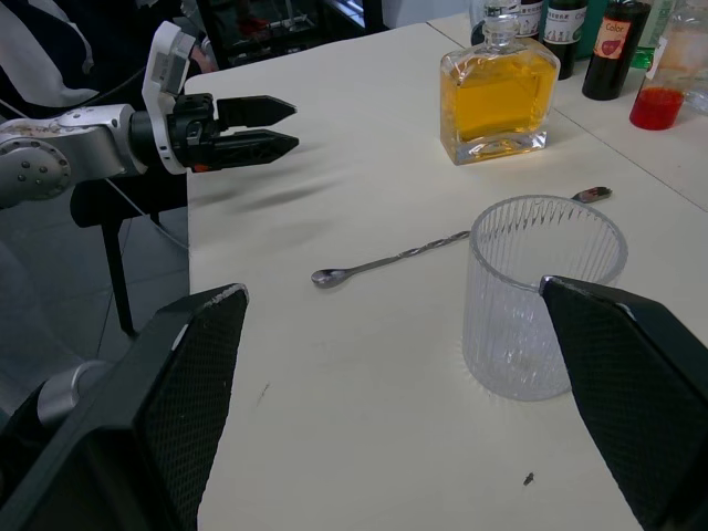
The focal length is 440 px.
Checking: how far is the spoon at pixel column 331, row 278 from my camera right now in inches?
Approx. 12.9in
Give the depth of the point at column 443, row 353 relative to the camera. Give it in inches.
Approx. 10.8in
How far does the point at column 674, row 27 lie from the point of view of this shot in inches?
Approx. 14.7in
Does the point at column 628, row 149 lie beyond 30in of the camera? Answer yes or no.
No
In the actual world, the point at column 674, row 27 is how far from the spoon at pixel column 331, row 278 in inches?
Approx. 14.4in
Can you tell how far the point at column 388, row 339 is from the camera in inches?
Approx. 11.3in
Looking at this photo, what's the depth of the point at column 497, row 231 in inches?
Approx. 9.2in
